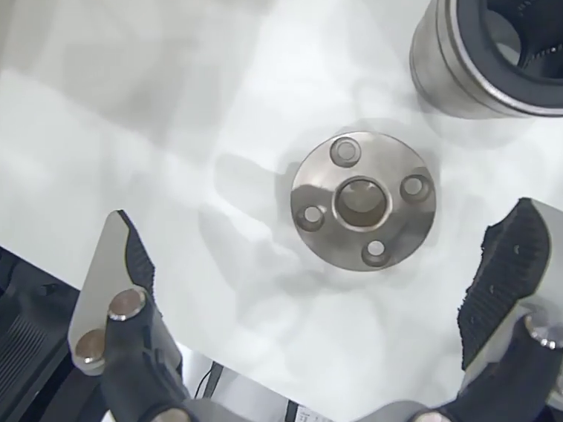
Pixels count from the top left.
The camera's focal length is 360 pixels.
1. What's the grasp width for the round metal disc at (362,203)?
About 6.2cm
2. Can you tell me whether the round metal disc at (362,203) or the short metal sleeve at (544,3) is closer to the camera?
The short metal sleeve
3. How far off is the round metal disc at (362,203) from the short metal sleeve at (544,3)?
About 9.7cm
